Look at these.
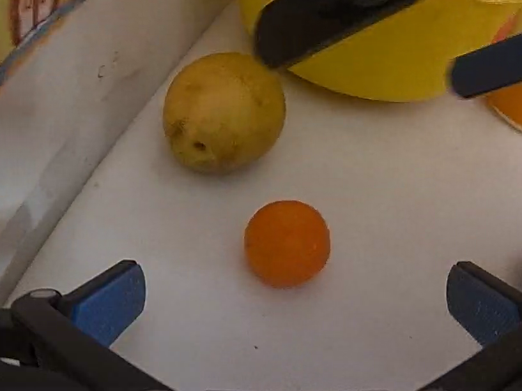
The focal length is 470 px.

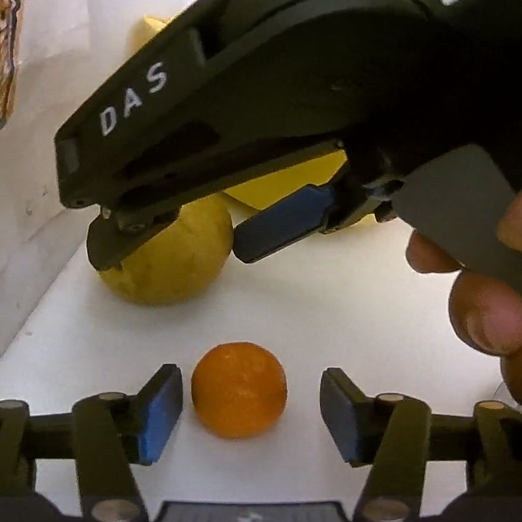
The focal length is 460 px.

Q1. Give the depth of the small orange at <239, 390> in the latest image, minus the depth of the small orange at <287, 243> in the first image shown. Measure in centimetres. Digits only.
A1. -2.4

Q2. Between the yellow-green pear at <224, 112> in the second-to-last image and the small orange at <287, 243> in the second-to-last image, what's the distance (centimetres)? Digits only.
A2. 6.1

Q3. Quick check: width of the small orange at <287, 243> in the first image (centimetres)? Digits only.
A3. 3.2

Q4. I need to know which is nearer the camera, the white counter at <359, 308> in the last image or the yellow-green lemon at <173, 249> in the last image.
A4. yellow-green lemon

